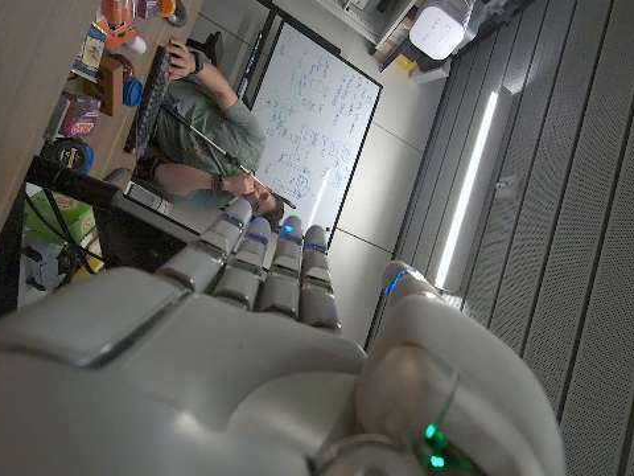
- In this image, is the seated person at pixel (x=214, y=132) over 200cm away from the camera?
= no
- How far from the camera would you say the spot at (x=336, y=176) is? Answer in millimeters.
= 2077
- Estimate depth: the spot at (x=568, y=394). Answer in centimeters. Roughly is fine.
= 105
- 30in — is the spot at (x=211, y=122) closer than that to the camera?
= no
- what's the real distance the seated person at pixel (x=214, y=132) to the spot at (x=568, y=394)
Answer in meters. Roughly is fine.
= 1.86
